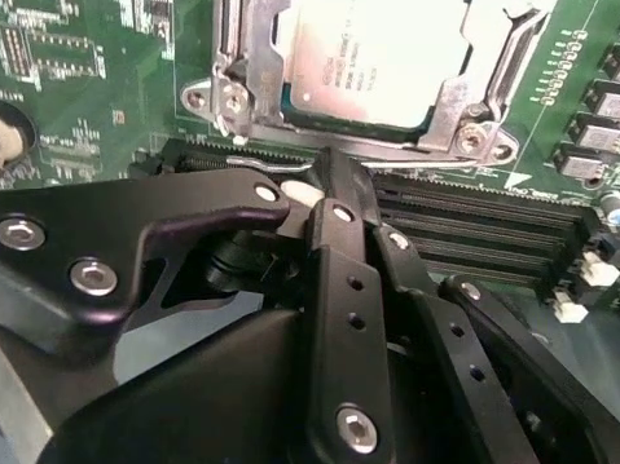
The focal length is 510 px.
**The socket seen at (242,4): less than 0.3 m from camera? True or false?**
true

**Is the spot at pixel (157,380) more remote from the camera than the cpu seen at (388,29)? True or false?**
false

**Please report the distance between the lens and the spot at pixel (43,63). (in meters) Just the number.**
0.151

